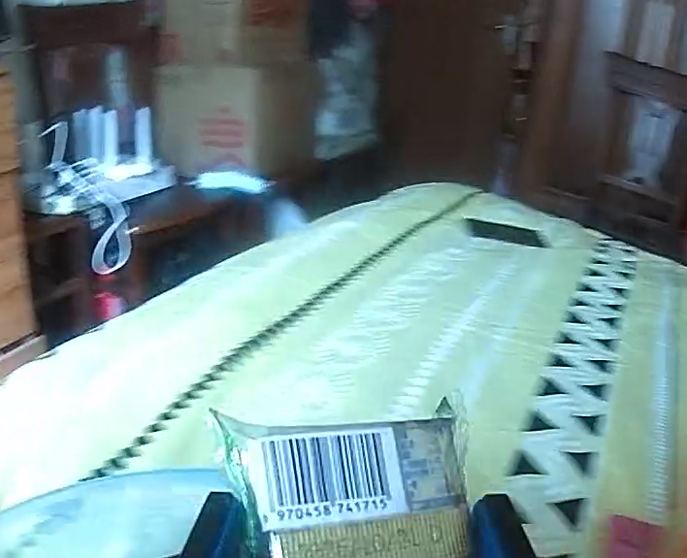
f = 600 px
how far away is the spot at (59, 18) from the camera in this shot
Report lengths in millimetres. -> About 1324 mm
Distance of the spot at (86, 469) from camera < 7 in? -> Nope
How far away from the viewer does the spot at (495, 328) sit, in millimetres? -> About 765 mm
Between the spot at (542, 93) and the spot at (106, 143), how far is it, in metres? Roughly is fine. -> About 1.48 m
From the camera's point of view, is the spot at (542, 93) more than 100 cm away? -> Yep
